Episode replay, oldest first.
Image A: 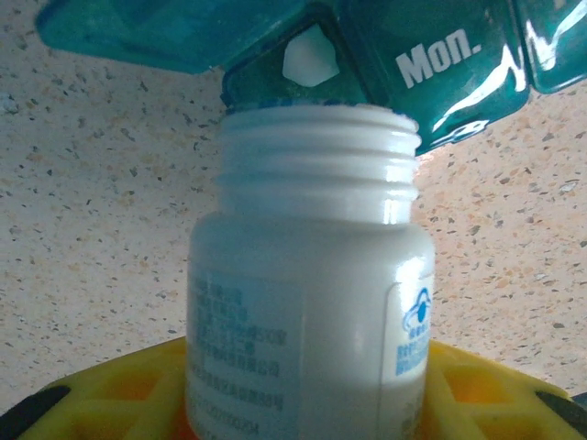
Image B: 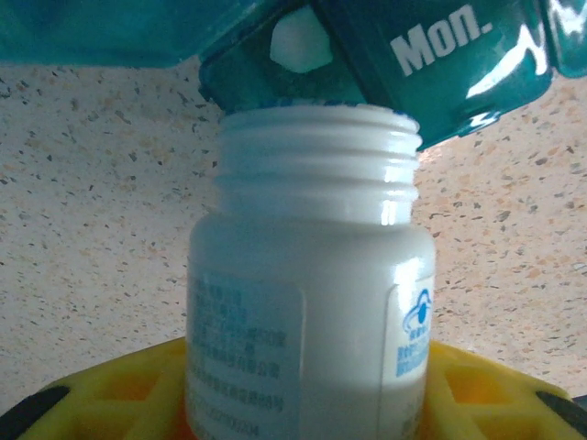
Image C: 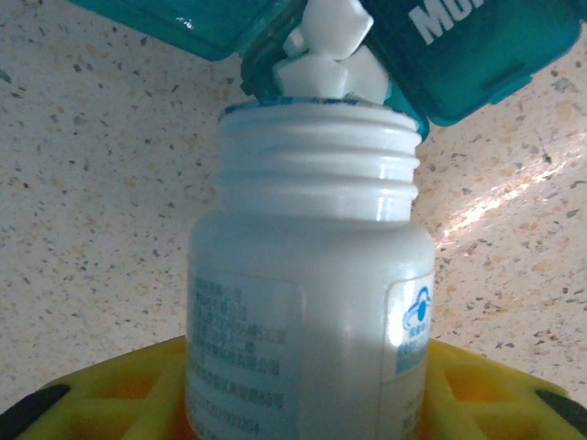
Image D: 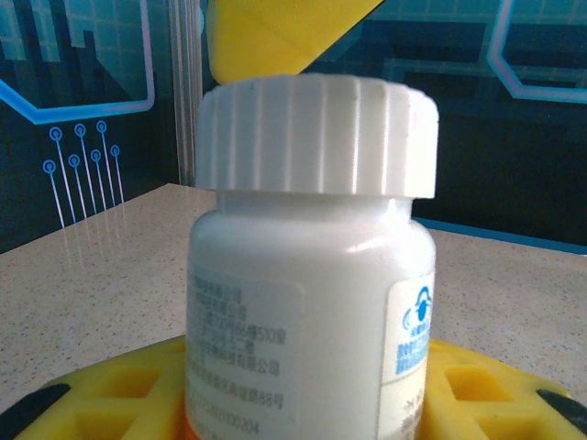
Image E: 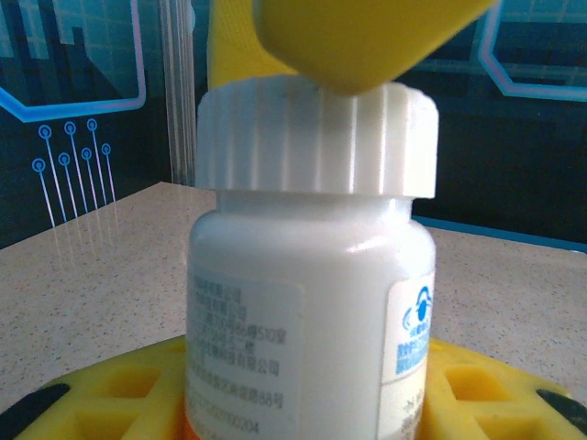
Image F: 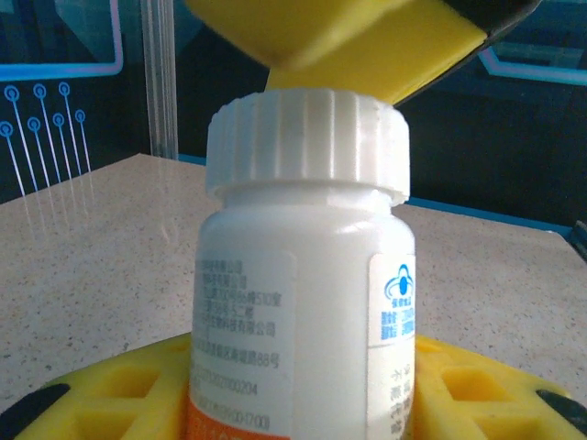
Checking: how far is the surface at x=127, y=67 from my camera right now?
Roughly 0.59 meters from the viewpoint.

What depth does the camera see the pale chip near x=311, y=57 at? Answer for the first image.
The camera is 0.07 meters from the pale chip near x=311, y=57.

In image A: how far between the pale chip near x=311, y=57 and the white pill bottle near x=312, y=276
Roughly 0.04 meters in a straight line.

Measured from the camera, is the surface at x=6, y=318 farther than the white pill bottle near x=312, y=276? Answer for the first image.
Yes

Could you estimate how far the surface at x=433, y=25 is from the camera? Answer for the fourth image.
About 0.51 meters.

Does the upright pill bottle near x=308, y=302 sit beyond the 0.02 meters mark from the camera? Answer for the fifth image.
Yes

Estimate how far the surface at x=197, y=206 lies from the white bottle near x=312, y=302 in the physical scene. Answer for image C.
Around 0.09 meters.

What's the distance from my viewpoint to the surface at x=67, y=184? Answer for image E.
The camera is 0.49 meters from the surface at x=67, y=184.

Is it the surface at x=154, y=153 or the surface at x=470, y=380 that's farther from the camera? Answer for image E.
The surface at x=154, y=153, by depth.

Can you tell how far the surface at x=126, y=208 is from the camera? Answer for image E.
It's about 0.56 meters away.

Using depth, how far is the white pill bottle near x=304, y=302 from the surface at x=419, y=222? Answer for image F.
About 0.49 meters apart.

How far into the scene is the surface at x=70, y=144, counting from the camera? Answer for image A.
Its depth is about 0.11 meters.

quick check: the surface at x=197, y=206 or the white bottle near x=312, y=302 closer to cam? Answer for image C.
I'd say the white bottle near x=312, y=302.

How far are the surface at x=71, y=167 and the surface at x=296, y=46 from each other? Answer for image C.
Somewhere around 0.10 meters.

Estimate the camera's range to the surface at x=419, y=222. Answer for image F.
0.51 meters.

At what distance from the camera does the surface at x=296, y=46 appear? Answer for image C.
Somewhere near 0.07 meters.

